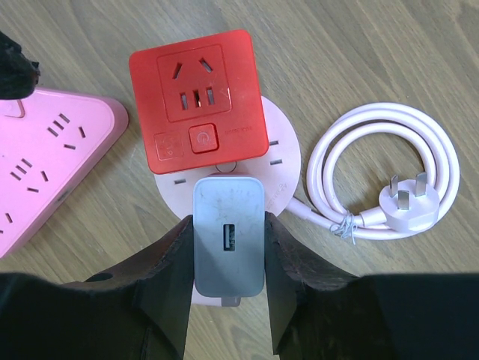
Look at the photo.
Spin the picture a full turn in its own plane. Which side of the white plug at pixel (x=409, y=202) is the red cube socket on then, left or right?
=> left
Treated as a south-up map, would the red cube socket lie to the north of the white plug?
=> no
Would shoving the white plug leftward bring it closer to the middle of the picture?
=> yes
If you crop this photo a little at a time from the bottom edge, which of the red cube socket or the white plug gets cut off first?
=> the white plug
